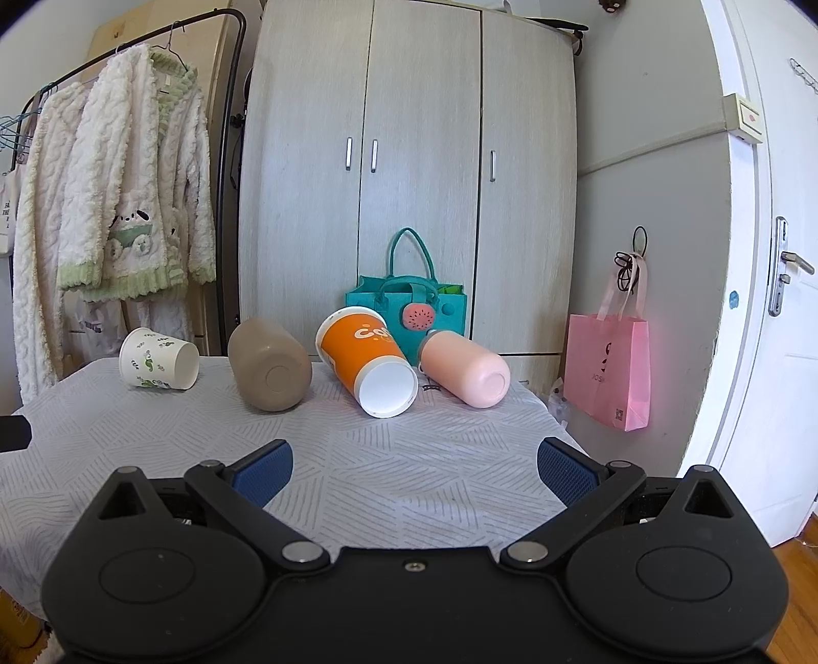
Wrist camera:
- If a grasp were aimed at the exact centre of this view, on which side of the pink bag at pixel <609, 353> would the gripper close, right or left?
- Left
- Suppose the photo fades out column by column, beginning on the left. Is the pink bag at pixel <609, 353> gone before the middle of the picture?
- No
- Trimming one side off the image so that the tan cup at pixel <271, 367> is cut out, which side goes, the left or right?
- Left
